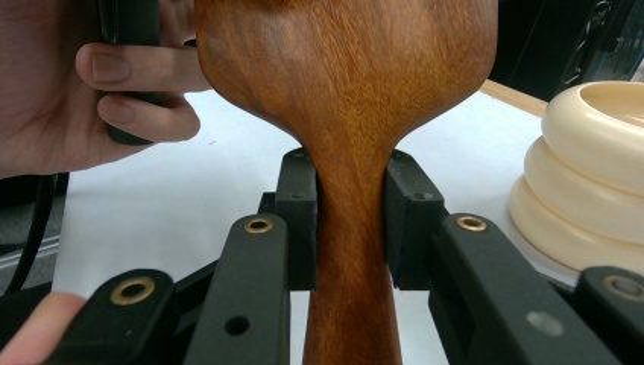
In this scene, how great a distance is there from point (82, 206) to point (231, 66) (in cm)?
24.7

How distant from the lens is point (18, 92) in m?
0.142

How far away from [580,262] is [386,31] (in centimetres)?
21.1

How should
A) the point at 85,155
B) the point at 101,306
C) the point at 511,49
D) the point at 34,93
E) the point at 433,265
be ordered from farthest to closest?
1. the point at 511,49
2. the point at 85,155
3. the point at 34,93
4. the point at 433,265
5. the point at 101,306

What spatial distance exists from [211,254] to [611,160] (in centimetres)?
24.3

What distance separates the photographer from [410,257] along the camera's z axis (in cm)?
8.0

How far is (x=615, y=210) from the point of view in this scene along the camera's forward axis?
0.183 m

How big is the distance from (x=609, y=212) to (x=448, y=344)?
177 mm

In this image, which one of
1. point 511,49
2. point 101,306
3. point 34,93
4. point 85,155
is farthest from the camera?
point 511,49

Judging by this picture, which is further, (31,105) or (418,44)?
(31,105)

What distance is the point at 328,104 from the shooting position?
0.091 m

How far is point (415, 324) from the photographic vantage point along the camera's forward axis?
0.188 m

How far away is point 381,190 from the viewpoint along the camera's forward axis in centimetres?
9.3

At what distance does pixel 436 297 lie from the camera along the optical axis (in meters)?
0.076

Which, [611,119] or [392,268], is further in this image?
[611,119]

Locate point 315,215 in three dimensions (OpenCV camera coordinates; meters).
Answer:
(-0.002, 0.008, 0.079)

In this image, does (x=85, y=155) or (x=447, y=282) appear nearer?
(x=447, y=282)

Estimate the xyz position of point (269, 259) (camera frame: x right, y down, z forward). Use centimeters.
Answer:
(-1.0, 1.5, 6.2)

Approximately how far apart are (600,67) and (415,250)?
5.412ft

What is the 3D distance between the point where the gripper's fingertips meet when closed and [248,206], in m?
0.171

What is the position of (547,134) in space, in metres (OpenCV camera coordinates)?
(0.142, -0.030, 0.205)

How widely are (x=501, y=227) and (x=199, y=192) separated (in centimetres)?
24.4

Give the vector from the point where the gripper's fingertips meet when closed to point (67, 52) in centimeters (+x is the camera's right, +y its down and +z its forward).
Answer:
(-12.5, -6.6, 3.7)

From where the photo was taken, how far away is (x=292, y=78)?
0.296 feet

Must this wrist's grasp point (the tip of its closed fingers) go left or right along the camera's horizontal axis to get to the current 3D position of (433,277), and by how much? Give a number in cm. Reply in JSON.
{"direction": "right", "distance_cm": 1.7}

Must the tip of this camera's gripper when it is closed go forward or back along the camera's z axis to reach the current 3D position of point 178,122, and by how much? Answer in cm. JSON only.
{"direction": "forward", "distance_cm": 5.5}

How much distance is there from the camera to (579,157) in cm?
18.6
